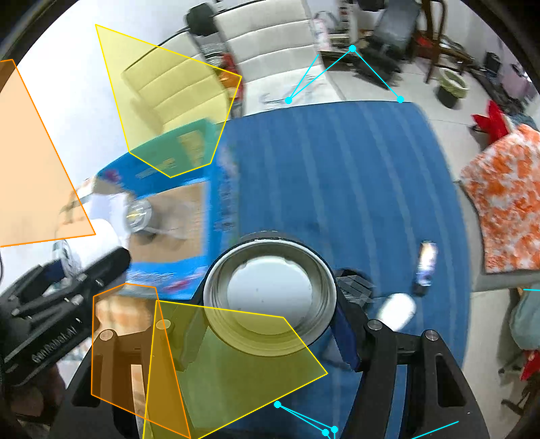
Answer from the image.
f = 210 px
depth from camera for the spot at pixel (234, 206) 0.344 m
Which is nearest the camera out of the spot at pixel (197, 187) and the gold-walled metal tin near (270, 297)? The gold-walled metal tin near (270, 297)
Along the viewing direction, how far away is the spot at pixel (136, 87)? 0.699 m
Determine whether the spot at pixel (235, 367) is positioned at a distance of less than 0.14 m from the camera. No
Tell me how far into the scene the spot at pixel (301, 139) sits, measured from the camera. 0.345 m
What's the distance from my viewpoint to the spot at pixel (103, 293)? 0.094 m
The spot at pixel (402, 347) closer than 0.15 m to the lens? Yes
